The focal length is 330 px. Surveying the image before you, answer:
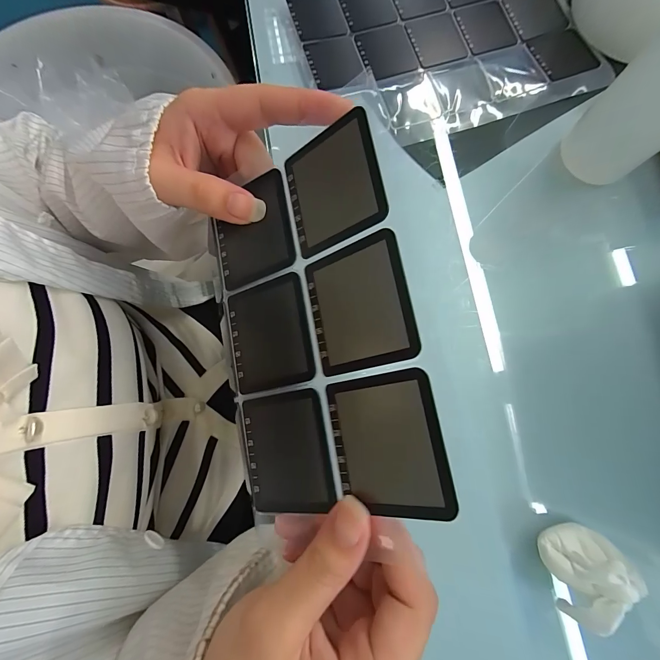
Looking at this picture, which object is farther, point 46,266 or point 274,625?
point 46,266

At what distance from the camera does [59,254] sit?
0.234m

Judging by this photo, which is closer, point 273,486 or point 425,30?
point 273,486

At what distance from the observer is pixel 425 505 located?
123mm

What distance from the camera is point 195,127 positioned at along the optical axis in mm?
175

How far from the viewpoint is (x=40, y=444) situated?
0.204m

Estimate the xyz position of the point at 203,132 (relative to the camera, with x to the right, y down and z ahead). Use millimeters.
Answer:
(-68, -107, 178)

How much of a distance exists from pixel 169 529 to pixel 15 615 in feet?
0.394

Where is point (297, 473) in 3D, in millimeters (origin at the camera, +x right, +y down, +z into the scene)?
(-16, 69, 158)

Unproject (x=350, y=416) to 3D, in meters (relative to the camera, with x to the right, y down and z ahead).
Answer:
(0.009, 0.038, 0.145)

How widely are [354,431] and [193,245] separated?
0.205 m

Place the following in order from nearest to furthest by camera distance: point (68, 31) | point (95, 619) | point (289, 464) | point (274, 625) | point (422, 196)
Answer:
point (274, 625) → point (289, 464) → point (95, 619) → point (422, 196) → point (68, 31)

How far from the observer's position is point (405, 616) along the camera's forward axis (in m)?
0.123

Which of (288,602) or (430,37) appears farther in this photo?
(430,37)

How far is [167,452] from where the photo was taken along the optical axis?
1.020ft

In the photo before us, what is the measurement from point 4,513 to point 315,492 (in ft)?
0.566

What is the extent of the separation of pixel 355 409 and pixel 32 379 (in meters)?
0.207

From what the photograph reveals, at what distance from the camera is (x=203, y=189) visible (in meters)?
0.171

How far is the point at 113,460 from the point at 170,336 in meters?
0.151

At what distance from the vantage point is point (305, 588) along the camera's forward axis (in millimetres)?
128

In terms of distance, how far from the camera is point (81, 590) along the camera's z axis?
19.9 cm

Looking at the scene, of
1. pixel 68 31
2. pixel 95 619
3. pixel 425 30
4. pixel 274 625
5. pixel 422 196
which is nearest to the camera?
pixel 274 625
